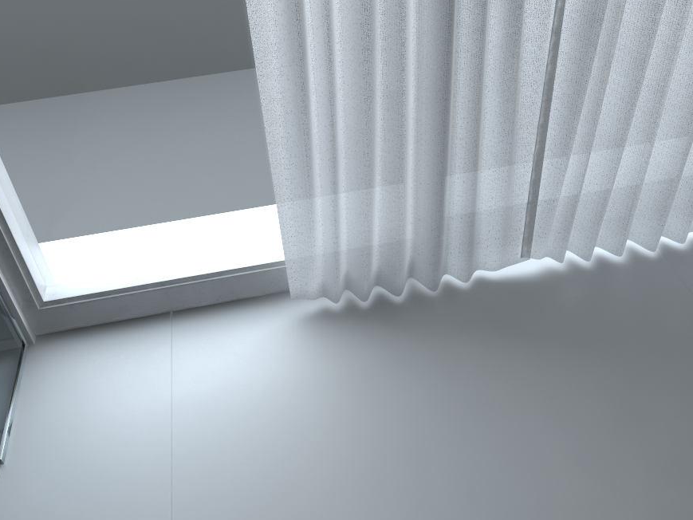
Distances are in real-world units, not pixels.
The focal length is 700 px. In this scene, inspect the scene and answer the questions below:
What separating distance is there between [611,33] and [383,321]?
84 cm

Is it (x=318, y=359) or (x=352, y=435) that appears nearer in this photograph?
(x=352, y=435)

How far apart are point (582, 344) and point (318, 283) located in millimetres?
645

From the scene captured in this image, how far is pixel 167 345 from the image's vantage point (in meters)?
1.75

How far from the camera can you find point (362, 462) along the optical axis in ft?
4.91

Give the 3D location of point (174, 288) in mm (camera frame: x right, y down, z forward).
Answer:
(-431, 70, 1770)

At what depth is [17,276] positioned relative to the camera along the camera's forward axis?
5.41ft

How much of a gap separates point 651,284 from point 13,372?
1.57m

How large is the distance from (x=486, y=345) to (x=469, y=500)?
1.28 ft

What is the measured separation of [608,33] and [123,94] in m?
1.02

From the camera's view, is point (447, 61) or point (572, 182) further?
point (572, 182)

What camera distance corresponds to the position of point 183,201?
167 centimetres

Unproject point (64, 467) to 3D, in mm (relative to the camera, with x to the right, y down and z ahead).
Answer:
(-597, 437, 1523)

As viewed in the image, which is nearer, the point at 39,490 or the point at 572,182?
the point at 39,490

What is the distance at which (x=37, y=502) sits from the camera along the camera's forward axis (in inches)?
57.9

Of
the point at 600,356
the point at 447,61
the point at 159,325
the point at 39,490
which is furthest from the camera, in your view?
the point at 159,325

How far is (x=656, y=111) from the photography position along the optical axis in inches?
62.2

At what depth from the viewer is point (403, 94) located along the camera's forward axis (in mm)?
1418

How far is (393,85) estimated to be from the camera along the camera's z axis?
4.65 ft

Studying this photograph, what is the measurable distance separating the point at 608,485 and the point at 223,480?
30.2 inches

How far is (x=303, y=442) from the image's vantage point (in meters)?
1.54

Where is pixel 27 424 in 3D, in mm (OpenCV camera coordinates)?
(-715, 368, 1606)

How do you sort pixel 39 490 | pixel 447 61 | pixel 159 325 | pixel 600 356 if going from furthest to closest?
1. pixel 159 325
2. pixel 600 356
3. pixel 39 490
4. pixel 447 61
